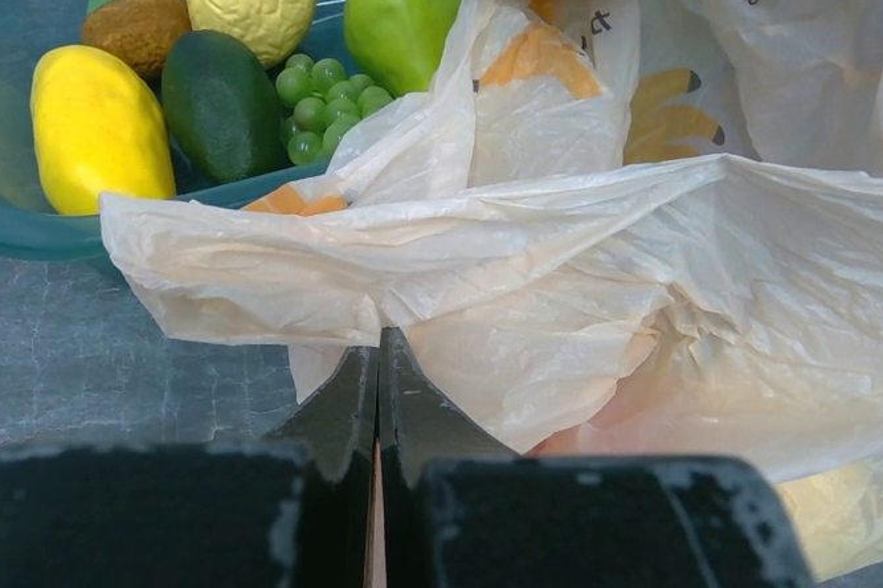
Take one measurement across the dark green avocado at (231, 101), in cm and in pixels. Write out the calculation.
True span ≈ 5.5 cm
Endpoints: (166, 120), (274, 89)
Span in pixels = sqrt((274 - 166)^2 + (120 - 89)^2) = 112 px
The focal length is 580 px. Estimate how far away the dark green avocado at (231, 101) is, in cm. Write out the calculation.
Distance = focal length * true span / span in pixels = 580 * 5.5 / 112 = 28.5 cm
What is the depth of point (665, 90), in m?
0.217
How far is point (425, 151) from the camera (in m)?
0.176
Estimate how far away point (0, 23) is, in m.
0.287
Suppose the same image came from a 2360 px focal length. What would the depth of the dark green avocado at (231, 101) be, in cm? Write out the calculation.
Distance = focal length * true span / span in pixels = 2360 * 5.5 / 112 = 115.9 cm
